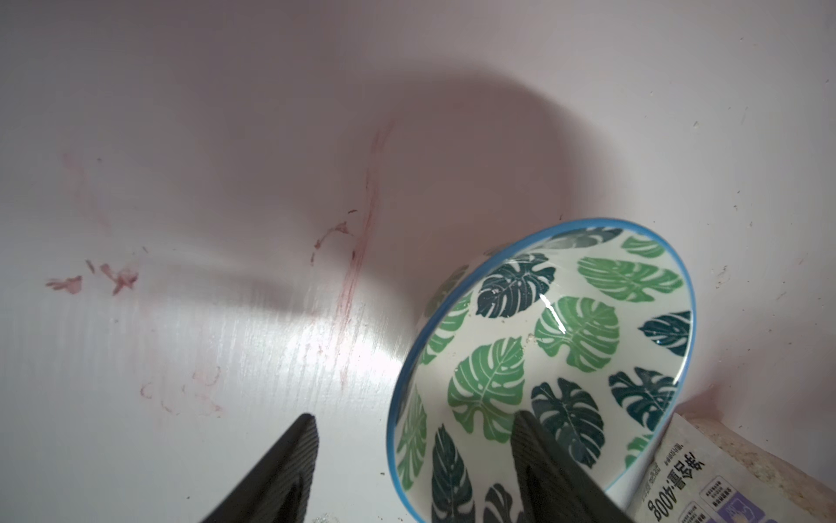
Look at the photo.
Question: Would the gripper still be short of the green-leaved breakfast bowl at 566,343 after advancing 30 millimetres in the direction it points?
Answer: yes

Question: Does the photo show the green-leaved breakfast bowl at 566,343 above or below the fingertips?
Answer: above

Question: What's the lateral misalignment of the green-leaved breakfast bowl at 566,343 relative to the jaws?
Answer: right by 3.0 inches

